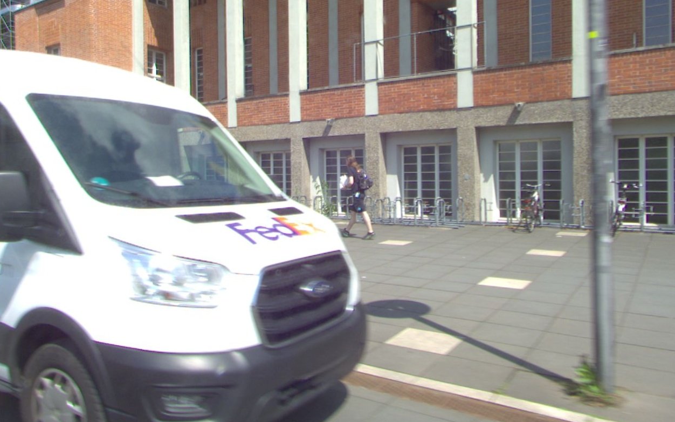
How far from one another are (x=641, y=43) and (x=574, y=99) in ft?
10.8

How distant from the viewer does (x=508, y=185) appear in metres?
15.5

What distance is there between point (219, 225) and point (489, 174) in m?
13.4

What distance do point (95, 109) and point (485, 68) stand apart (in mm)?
12971

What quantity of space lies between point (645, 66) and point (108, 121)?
13.0m

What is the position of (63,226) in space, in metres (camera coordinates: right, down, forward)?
(-1.38, 0.08, 2.59)

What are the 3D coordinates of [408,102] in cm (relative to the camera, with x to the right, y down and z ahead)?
(211, -313, 1588)

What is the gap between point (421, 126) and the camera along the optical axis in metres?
15.8

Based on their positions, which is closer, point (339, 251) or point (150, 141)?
point (339, 251)

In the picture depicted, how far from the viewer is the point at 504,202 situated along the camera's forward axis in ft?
50.9

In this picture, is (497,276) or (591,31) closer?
(591,31)

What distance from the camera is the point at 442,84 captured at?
50.2ft

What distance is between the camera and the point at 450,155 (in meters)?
16.2

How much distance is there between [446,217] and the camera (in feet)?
53.5

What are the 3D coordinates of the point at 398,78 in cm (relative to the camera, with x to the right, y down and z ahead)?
(216, -453, 1875)

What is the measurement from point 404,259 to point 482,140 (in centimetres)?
718

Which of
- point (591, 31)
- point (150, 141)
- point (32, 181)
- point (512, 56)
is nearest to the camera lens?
point (32, 181)

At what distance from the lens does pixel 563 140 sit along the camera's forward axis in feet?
46.8

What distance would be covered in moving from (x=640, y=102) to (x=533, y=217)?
147 inches

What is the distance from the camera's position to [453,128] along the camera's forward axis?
15259mm

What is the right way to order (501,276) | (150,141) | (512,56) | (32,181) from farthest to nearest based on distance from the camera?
(512,56) → (501,276) → (150,141) → (32,181)

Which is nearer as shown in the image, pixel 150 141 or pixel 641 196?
pixel 150 141

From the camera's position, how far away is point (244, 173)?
13.6 feet
